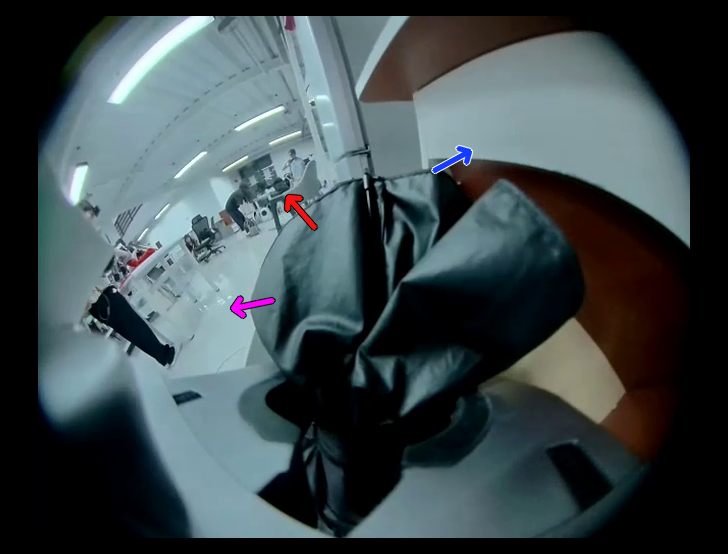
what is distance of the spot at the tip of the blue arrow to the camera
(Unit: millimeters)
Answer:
The depth is 89 mm.
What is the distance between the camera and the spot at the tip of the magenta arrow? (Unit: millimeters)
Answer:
Around 1194 mm.
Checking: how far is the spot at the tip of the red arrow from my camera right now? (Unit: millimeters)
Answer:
The spot at the tip of the red arrow sits about 916 mm away.
